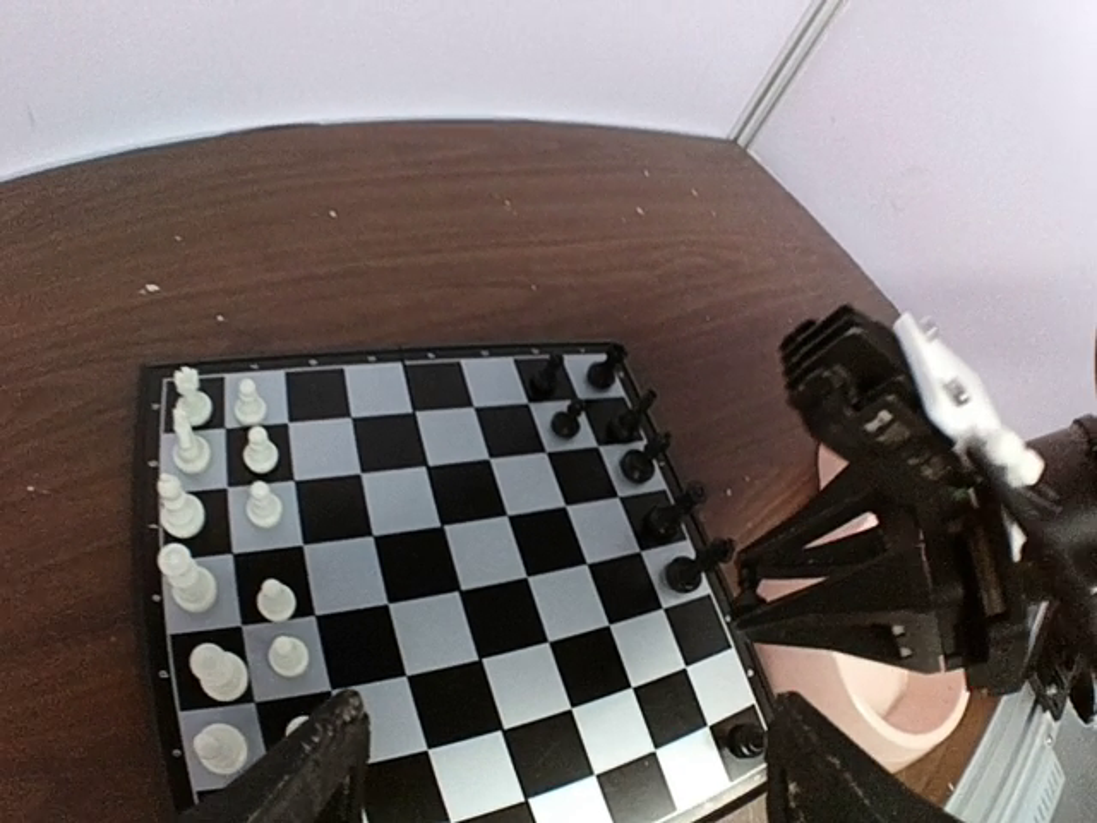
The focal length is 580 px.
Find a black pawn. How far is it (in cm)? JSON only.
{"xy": [638, 462], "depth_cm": 30.9}
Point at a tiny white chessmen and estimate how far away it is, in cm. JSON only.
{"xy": [192, 583], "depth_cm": 18.0}
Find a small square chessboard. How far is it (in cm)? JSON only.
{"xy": [467, 556], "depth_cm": 25.3}
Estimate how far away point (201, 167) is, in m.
0.351
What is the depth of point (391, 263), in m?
0.362
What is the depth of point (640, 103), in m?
0.643
